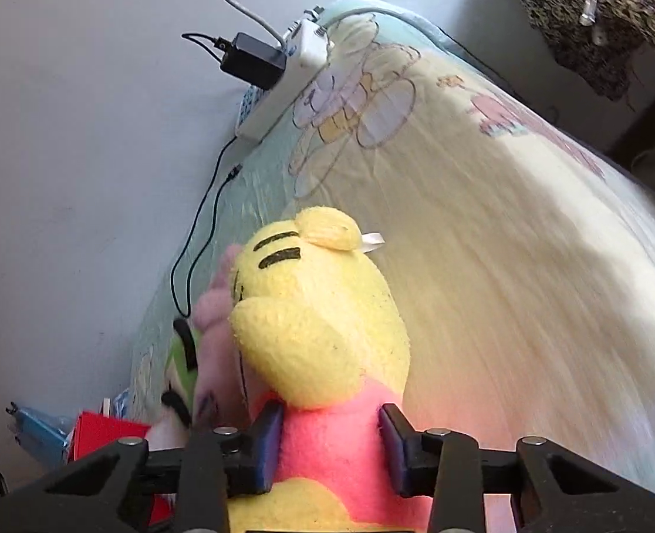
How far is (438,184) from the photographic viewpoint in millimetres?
250

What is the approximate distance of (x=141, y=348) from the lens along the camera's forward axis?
788 millimetres

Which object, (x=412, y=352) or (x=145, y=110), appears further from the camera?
(x=145, y=110)

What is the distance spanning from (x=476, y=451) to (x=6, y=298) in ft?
3.154

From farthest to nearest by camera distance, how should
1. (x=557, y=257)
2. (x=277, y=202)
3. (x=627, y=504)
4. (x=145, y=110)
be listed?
1. (x=145, y=110)
2. (x=277, y=202)
3. (x=557, y=257)
4. (x=627, y=504)

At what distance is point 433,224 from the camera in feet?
0.797

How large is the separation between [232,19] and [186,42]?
7.3 cm

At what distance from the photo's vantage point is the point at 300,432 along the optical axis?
4.44 inches

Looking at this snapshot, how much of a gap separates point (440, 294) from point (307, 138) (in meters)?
0.271

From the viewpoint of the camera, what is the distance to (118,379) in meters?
0.963

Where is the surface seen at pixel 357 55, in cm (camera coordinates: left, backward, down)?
(-2.9, -40.9, -21.4)

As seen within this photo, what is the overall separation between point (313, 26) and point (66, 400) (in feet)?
3.413

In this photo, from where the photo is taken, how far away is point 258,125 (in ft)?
1.763

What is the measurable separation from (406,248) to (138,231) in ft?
2.027

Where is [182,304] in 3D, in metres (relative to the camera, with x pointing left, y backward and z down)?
(0.215, -0.628, 0.054)

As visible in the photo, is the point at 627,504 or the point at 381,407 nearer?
the point at 627,504

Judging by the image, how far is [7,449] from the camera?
41.51 inches

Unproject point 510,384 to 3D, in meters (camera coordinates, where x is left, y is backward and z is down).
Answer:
(-0.076, -0.168, 0.048)

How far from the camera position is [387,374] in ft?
0.440

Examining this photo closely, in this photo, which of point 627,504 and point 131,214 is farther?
point 131,214

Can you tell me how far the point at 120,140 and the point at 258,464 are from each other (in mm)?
669

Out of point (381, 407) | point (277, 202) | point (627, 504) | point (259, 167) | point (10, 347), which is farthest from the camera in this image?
point (10, 347)

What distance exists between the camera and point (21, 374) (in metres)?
0.876
